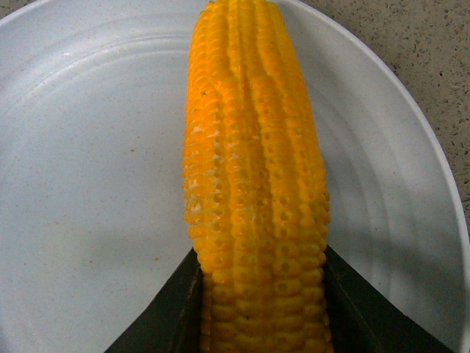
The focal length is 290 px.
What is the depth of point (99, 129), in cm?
13.4
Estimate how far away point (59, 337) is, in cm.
11.6
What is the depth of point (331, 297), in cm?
7.7
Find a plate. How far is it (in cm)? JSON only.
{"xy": [93, 239], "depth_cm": 12.4}
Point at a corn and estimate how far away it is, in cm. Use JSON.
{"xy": [257, 216], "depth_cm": 7.6}
